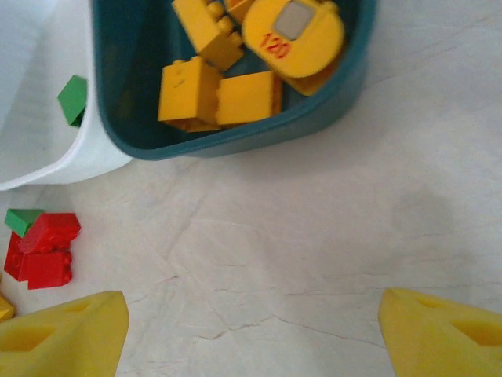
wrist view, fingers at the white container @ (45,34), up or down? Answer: Up.
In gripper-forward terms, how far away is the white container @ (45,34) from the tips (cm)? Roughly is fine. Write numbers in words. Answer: Thirty centimetres.
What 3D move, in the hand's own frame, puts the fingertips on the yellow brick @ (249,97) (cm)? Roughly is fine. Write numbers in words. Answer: Zero centimetres to the left, then four centimetres up, then thirteen centimetres forward.
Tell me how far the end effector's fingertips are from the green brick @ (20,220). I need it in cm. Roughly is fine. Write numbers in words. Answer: Twenty-nine centimetres.
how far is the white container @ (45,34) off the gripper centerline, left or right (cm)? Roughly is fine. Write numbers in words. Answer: Twenty-two centimetres to the left.
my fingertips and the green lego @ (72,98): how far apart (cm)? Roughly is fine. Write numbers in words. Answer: Twenty-eight centimetres.
